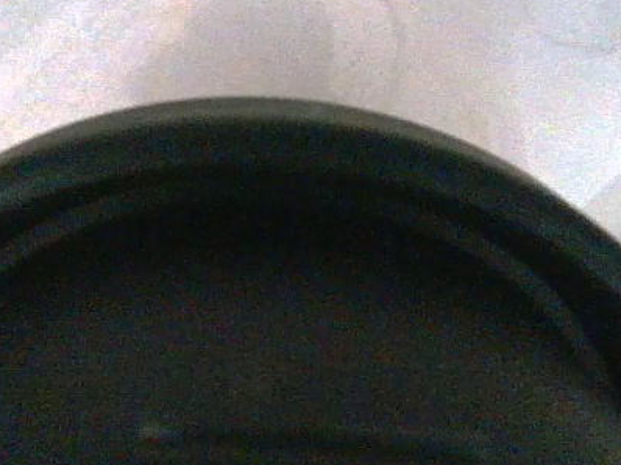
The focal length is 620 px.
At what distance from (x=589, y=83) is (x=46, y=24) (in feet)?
0.375

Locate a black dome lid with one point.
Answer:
(251, 297)

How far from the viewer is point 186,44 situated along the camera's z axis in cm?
12.6

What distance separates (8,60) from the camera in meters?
0.124

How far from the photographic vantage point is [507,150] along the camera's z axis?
0.138 meters

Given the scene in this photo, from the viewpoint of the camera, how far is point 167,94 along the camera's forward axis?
128 millimetres

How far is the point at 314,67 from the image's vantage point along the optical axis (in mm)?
130

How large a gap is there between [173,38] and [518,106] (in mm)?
74

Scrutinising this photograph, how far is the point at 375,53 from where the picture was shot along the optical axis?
13.0 cm

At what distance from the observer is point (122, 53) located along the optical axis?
4.94 inches

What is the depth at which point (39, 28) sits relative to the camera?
12.3 centimetres

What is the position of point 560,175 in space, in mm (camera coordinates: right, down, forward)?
(56, -13, 140)

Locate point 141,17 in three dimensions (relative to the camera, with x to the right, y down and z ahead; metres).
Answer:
(-0.034, -0.043, 0.124)

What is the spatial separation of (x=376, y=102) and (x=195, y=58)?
1.53 inches

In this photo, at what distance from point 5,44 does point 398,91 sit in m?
0.081
